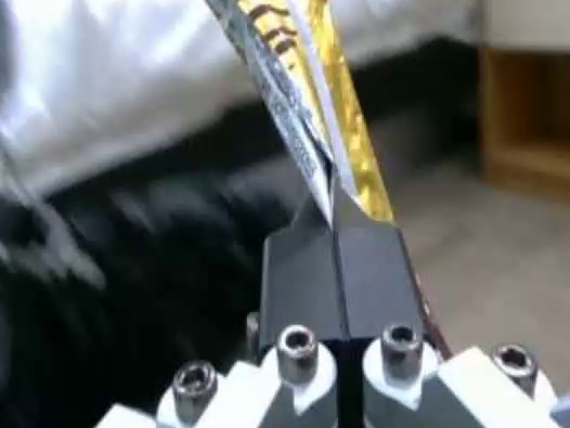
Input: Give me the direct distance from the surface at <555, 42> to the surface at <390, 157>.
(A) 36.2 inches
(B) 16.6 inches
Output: B
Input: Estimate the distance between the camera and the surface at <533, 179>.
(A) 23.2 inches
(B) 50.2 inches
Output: B
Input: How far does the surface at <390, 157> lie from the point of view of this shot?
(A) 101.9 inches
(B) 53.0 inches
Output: B
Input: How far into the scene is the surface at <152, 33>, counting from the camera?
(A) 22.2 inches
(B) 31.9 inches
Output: B
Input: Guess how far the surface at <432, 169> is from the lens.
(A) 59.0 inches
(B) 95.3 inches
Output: A
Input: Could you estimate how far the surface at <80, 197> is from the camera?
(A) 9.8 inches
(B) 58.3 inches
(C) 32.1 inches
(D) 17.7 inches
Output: C
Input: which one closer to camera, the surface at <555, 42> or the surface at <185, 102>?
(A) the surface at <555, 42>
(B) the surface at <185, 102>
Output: B
